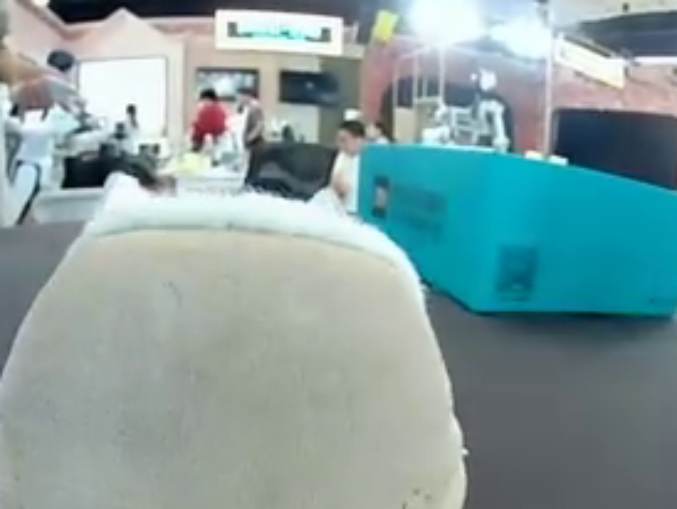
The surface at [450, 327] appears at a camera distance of 16 inches.
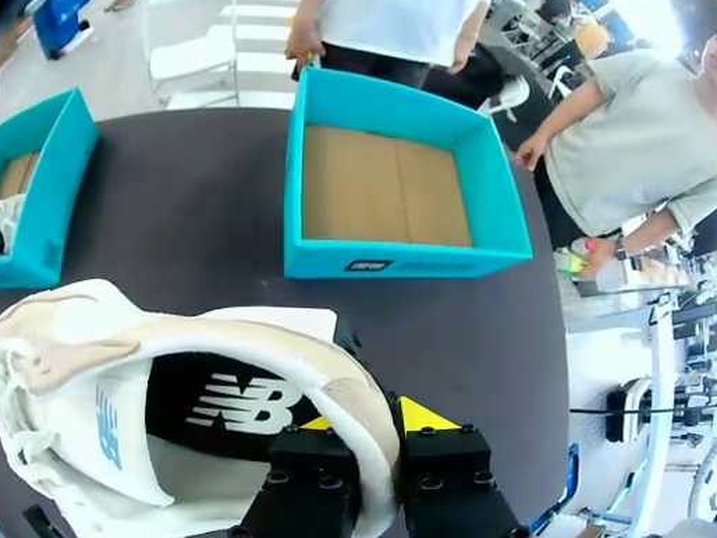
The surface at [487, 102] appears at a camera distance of 43 inches.
